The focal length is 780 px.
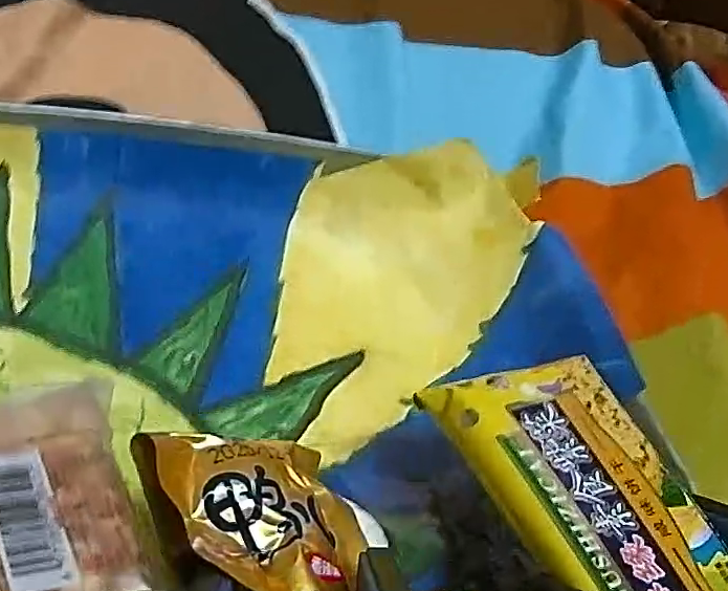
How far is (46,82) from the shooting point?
0.252 m

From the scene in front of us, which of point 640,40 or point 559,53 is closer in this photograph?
point 559,53

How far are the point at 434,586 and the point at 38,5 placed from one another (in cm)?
24.0

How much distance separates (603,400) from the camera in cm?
20.1

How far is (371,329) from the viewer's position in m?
0.260

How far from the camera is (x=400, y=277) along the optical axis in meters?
0.274

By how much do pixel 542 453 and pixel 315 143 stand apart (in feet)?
0.476

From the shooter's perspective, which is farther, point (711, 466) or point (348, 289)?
point (348, 289)

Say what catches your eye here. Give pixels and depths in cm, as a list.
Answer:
- gold packet (264, 522): 14.3 cm

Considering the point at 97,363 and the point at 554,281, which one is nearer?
the point at 97,363

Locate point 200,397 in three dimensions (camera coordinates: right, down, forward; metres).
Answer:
(-0.046, 0.029, 0.215)

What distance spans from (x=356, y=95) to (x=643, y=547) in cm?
21.7

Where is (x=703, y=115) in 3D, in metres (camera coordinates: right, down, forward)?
(0.189, -0.103, 0.396)

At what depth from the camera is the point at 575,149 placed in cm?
34.1

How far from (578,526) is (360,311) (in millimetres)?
117

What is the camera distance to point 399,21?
0.341 m

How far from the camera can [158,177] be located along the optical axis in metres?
0.251

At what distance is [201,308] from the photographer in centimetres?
23.8
